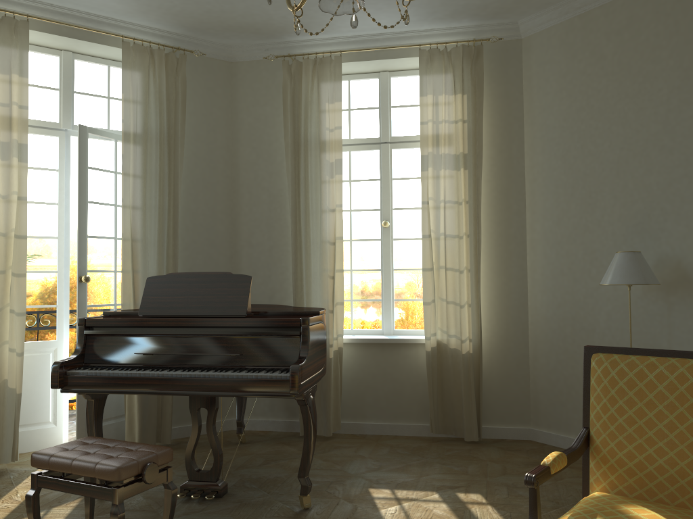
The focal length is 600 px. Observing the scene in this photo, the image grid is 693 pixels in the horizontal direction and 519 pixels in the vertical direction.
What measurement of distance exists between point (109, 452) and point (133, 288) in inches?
87.4

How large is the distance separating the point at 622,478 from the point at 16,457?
4.14 m

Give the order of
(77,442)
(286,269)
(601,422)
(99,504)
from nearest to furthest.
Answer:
1. (601,422)
2. (77,442)
3. (99,504)
4. (286,269)

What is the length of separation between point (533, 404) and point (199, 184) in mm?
3548

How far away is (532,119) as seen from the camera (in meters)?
5.17

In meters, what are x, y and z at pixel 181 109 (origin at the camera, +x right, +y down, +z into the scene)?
(-1.45, -1.32, 5.27)

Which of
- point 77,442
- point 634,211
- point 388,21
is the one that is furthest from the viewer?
point 388,21

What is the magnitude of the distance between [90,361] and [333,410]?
2.21 metres

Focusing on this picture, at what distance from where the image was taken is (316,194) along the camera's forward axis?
539 centimetres

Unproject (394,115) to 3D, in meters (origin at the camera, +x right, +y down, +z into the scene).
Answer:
(0.46, -1.38, 5.78)

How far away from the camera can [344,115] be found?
5.86m

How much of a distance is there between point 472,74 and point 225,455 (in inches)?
149

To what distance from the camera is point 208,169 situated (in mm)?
5574

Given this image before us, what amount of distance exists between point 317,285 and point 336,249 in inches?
14.4

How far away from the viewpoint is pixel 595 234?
4664 millimetres

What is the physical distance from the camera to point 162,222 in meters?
5.14

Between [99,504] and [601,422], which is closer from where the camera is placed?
[601,422]

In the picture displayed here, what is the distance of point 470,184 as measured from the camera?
5.15 m

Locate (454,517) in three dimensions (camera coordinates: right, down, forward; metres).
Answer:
(0.62, 1.49, 3.46)

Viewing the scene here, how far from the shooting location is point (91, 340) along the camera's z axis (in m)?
3.78

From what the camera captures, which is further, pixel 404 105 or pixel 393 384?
pixel 404 105

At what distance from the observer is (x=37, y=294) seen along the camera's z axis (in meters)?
5.01

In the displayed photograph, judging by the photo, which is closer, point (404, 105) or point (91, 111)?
point (91, 111)
